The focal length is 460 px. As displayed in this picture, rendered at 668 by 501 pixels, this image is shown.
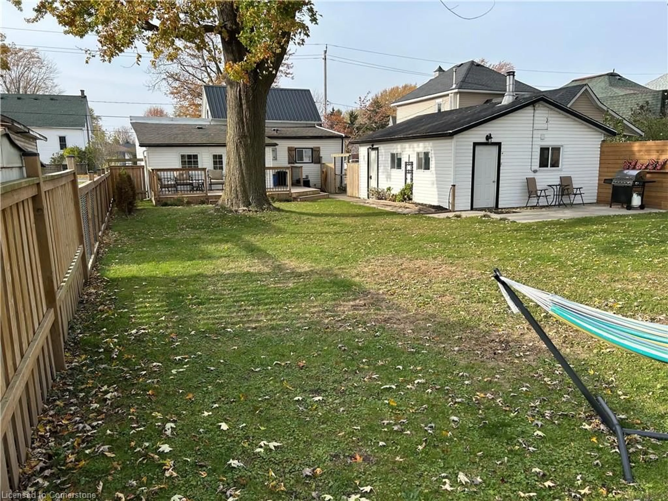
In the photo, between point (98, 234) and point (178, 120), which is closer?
point (98, 234)

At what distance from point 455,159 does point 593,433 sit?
1270 cm

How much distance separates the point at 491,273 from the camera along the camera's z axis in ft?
22.5

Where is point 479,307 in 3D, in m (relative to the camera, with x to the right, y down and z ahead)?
(1.69, 0.67, 5.40)

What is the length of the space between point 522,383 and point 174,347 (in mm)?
3056

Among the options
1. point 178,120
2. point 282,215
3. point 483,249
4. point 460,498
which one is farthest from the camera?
point 178,120

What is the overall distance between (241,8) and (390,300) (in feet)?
27.8

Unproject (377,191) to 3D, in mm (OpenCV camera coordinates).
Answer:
(1794, -2436, 18969)

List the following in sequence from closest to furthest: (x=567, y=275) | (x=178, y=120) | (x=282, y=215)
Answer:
(x=567, y=275) < (x=282, y=215) < (x=178, y=120)

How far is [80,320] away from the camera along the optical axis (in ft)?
16.4

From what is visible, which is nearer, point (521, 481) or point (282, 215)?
point (521, 481)

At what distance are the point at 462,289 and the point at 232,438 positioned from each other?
4.03m

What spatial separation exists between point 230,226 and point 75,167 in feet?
18.8

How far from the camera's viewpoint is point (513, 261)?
7613 mm

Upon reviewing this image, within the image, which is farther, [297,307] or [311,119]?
[311,119]

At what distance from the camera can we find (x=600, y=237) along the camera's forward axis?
9.38 meters

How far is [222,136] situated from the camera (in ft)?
76.2

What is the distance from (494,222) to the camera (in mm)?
12133

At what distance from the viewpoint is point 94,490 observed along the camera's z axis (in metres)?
2.41

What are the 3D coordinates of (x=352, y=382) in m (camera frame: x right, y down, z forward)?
(0.15, 1.05, 3.68)

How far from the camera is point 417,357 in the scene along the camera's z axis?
13.5 feet

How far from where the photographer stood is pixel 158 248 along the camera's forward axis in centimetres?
917

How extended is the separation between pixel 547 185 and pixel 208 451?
1612cm
